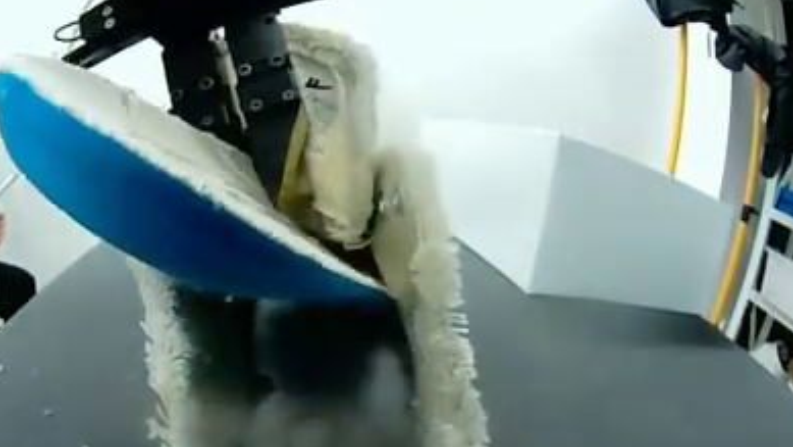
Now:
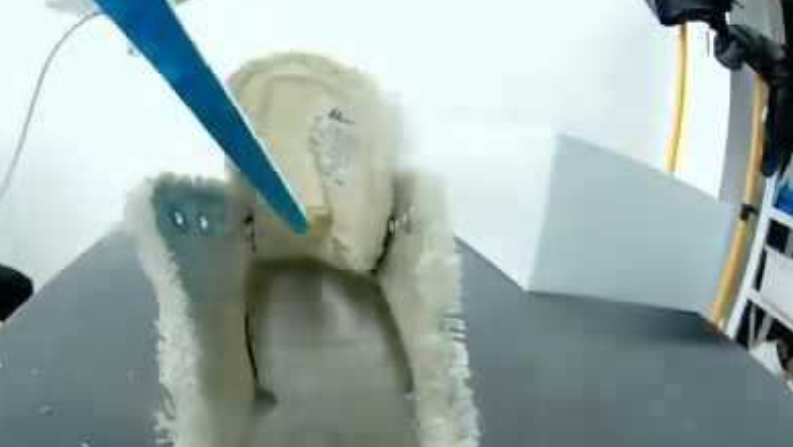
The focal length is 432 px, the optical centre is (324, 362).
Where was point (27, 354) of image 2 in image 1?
[29, 355]
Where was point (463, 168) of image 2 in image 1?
[465, 169]
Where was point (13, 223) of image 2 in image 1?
[18, 223]
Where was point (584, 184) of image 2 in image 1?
[585, 186]
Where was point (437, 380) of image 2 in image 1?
[443, 383]
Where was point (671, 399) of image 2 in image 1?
[672, 401]
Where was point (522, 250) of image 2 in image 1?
[524, 252]
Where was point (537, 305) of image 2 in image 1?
[539, 307]
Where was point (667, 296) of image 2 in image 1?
[668, 298]
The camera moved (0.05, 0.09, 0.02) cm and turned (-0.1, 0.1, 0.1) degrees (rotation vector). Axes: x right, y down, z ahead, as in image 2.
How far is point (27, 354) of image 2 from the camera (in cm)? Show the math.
In image 1: (29, 355)
Lens distortion: too large to triangulate
Estimated depth ~ 20.7 cm
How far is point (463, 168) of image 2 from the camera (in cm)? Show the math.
In image 1: (465, 169)
Lens distortion: too large to triangulate
Estimated depth ~ 44.1 cm
